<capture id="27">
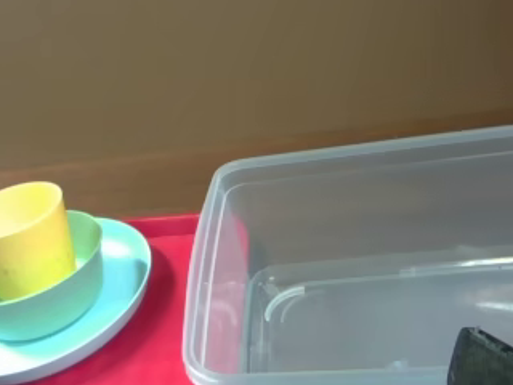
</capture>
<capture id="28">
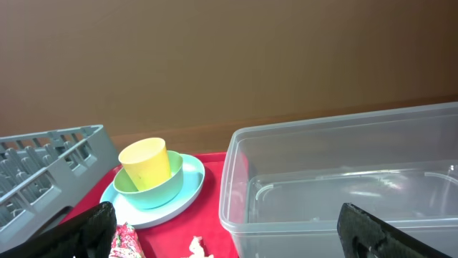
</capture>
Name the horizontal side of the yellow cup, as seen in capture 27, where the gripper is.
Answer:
Right.
